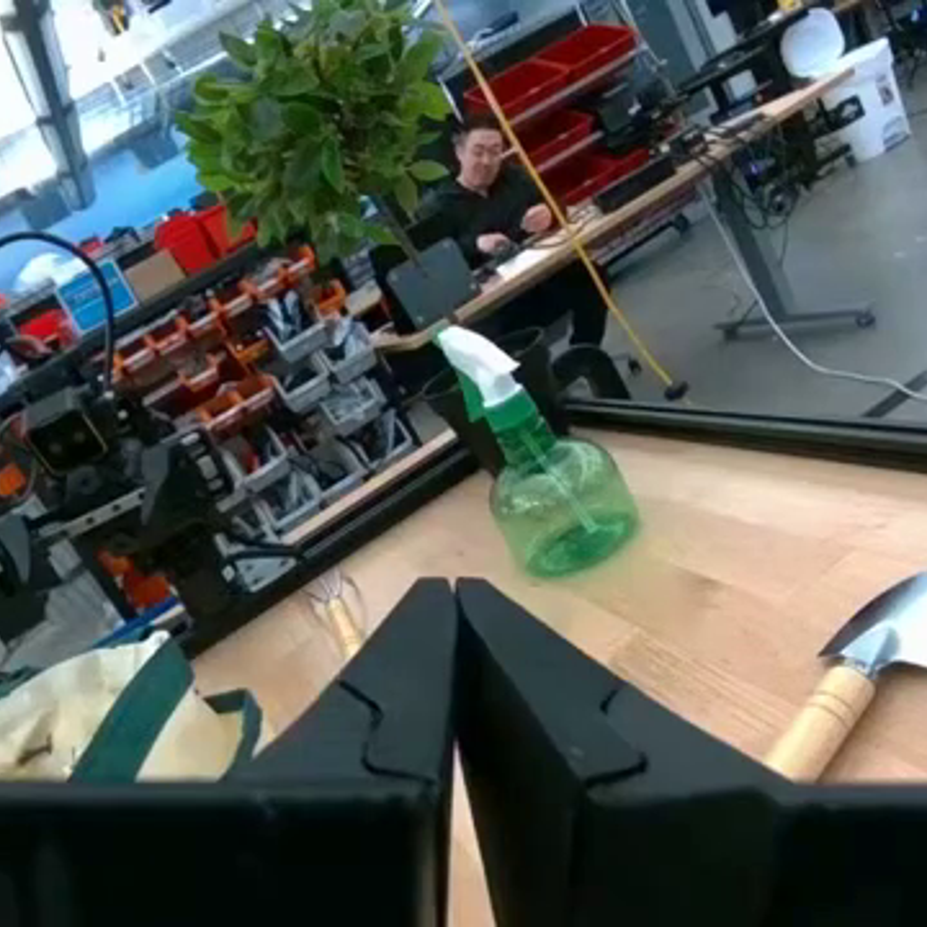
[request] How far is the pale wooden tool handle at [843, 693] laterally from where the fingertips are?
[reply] Estimate: 16.8 centimeters to the right.
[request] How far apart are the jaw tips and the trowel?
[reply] approx 30.2 centimeters
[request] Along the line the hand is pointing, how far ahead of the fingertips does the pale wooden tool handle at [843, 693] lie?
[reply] About 16.5 centimeters.
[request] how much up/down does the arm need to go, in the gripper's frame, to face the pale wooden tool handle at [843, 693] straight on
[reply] I'd say 13.0 centimeters down.
